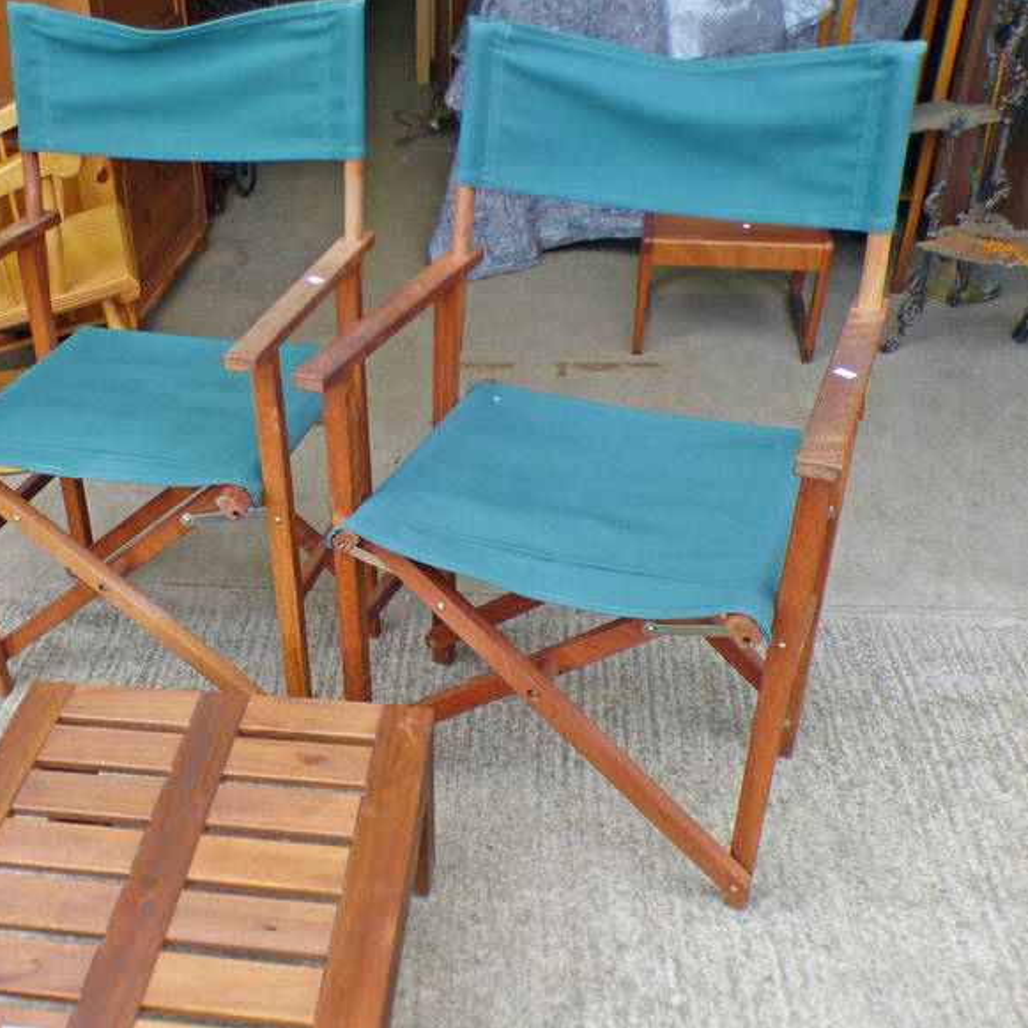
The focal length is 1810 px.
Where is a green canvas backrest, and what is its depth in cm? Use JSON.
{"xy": [690, 128], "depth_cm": 202.0}
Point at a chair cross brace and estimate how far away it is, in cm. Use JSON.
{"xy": [565, 712], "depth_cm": 191.3}
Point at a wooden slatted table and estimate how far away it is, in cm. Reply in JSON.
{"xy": [165, 933], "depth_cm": 167.6}
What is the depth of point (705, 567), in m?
1.843
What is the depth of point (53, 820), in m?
1.810
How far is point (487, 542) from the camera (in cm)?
188.8
